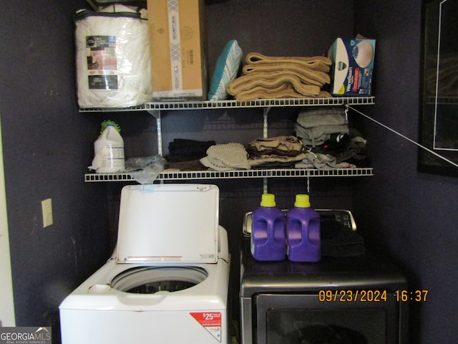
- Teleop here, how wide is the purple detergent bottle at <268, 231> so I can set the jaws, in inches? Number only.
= 6.4
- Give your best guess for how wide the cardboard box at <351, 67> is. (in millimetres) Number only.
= 214
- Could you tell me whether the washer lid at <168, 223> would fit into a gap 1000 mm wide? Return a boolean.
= True
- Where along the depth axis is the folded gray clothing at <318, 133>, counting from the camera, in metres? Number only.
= 1.951
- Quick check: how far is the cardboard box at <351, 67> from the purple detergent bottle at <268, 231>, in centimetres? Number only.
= 95.4
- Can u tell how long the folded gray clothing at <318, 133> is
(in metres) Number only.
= 0.298
